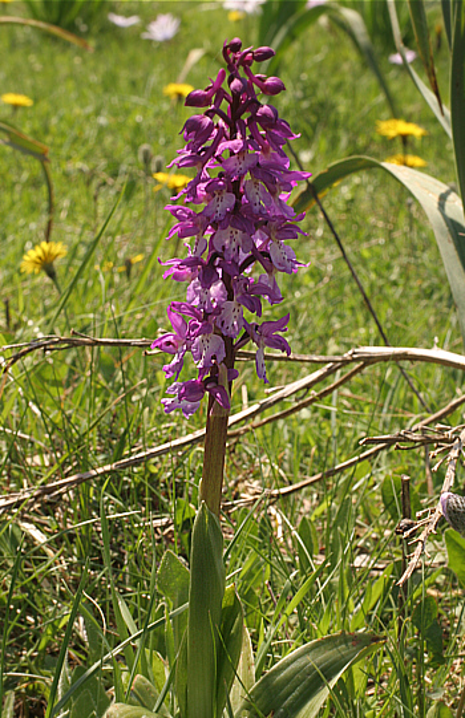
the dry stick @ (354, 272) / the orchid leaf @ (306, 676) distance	20.9 cm
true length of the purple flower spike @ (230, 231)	11.7 cm
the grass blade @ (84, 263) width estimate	0.3 cm
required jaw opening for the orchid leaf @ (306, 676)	2.0 cm
